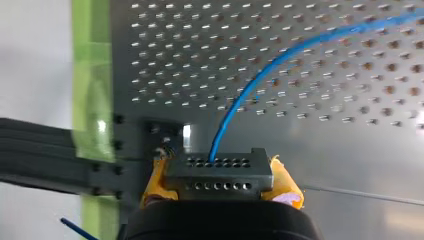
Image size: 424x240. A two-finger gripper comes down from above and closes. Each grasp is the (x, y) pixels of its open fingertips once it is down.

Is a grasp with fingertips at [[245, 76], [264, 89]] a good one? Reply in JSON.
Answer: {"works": true}

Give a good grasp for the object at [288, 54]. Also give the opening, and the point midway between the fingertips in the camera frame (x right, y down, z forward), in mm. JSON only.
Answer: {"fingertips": [[279, 41], [295, 67]], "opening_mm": 29, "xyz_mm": [70, -70, 286]}

